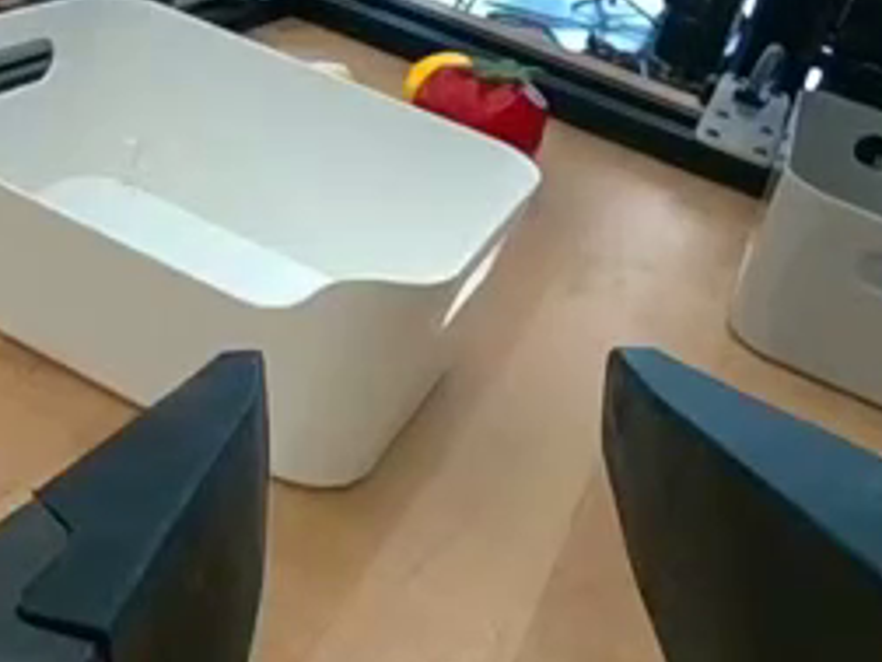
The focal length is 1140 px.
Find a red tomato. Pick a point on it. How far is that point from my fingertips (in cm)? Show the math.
Where the fingertips would meet: pixel (433, 419), depth ≈ 11.0 cm
Red tomato: pixel (484, 92), depth ≈ 56.2 cm
Ahead = object depth − fingertip depth = 56.2 − 11.0 = 45.2 cm
Right of the fingertips ≈ 6.7 cm
Down from the fingertips ≈ -8.2 cm
Straight-line distance = √(ahead² + right² + down²) = √(45.2² + 6.7² + (-8.2)²) = 46.4 cm
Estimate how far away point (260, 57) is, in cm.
44.6
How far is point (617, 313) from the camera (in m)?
0.505
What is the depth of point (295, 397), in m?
0.332
